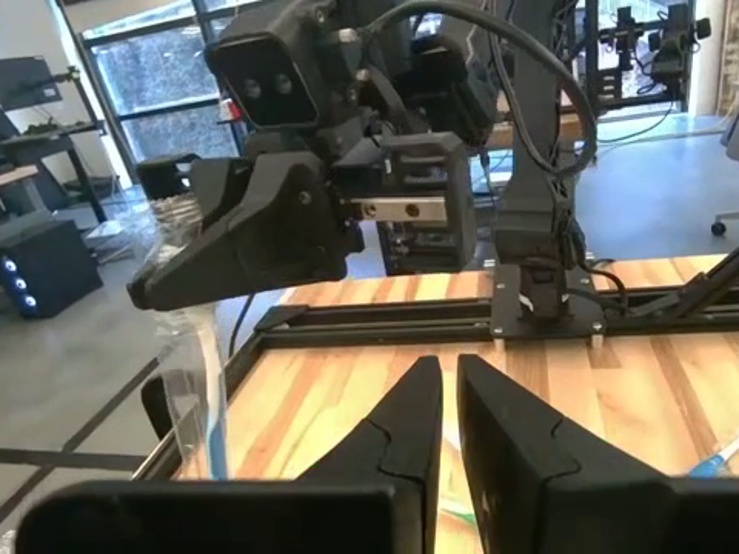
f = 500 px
<question>Say the depth of pixel <2, 393>.
(a) 5.31 meters (b) 2.51 meters (c) 23.83 meters (d) 11.25 meters</question>
<answer>(b)</answer>
<question>In this picture, how far from the camera is pixel <127, 467>?
(a) 3.51 meters (b) 1.82 meters (c) 6.76 meters</question>
<answer>(b)</answer>
<question>whats closer to the camera pixel <207, 131> or pixel <422, 313>
(a) pixel <207, 131> (b) pixel <422, 313></question>
<answer>(b)</answer>
<question>Depth to pixel <476, 450>, please.
(a) 0.08 meters (b) 0.04 meters</question>
<answer>(a)</answer>
<question>Between pixel <345, 146> and pixel <422, 313>, how far is it?
(a) 0.26 meters (b) 0.72 meters (c) 0.43 meters</question>
<answer>(c)</answer>
<question>For the log: distance between pixel <476, 450> and pixel <207, 131>?
(a) 17.81 meters (b) 9.80 meters (c) 5.39 meters (d) 32.39 meters</question>
<answer>(c)</answer>
